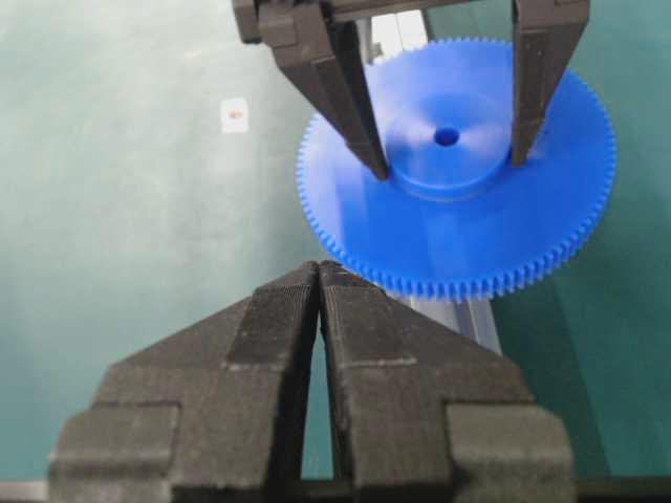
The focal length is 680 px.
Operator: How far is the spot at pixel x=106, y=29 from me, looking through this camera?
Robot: 21.6 inches.
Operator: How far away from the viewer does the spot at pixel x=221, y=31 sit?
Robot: 21.0 inches.
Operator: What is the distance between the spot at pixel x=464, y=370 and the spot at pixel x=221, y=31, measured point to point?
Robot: 19.5 inches.
